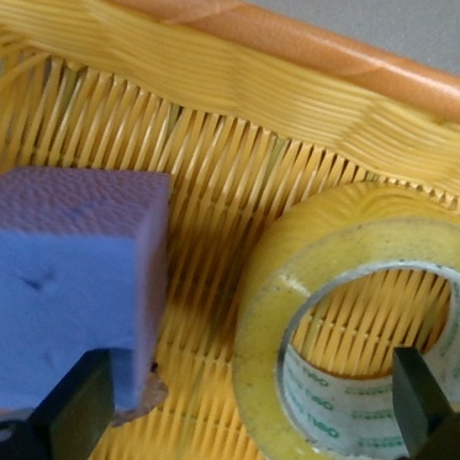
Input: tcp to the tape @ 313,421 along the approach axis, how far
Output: 0.5 inches ahead.
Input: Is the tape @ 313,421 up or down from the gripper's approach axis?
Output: To aim directly at the tape @ 313,421, the end effector must shift, in its own frame, down.
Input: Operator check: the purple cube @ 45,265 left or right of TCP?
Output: I'd say left.
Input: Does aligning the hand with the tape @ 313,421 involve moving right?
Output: Yep
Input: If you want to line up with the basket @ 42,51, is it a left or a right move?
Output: Left, I think.
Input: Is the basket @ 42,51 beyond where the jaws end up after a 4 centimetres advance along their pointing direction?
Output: Nope
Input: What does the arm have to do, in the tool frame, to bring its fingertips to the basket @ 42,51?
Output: You'd move 3.0 inches left, 4.1 inches up and 0.7 inches forward.
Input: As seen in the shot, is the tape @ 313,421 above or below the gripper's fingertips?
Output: In the shot, the tape @ 313,421 is below the gripper's fingertips.
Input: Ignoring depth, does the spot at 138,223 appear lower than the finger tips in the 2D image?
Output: Nope.
